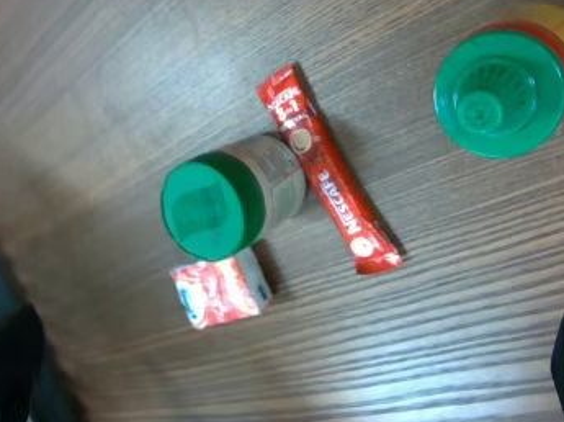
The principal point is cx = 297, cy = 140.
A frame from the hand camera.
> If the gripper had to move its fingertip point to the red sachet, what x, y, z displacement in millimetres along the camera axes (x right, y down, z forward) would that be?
(54, 44, 264)
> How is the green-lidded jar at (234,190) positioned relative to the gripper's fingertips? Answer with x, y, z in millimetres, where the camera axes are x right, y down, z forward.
(-36, -6, 216)
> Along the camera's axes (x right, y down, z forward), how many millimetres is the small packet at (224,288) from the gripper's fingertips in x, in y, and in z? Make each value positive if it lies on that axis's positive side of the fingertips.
(-55, 79, 312)
